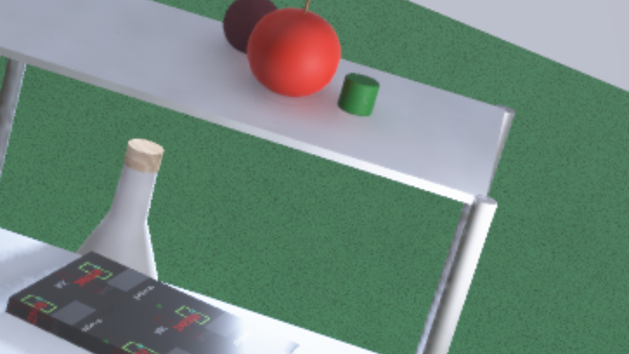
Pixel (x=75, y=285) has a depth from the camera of 1.4 metres.
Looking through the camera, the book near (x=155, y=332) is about 1.3 metres away.
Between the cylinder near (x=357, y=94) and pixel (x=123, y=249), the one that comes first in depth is the cylinder near (x=357, y=94).
